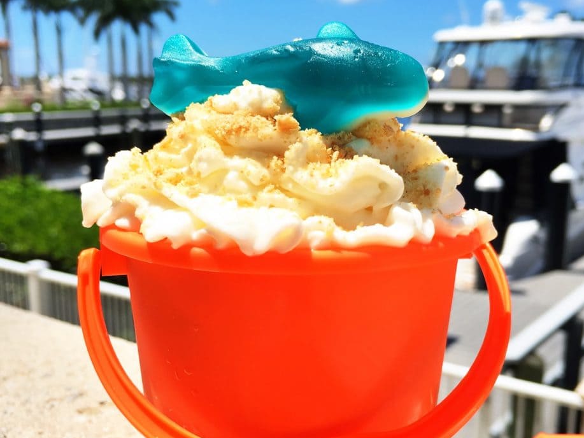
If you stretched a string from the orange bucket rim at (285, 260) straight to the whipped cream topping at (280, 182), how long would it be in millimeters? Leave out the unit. 23
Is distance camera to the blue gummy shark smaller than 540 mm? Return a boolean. True
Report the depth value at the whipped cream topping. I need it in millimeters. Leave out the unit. 221
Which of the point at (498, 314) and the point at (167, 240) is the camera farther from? point at (498, 314)
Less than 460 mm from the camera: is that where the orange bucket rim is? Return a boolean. True
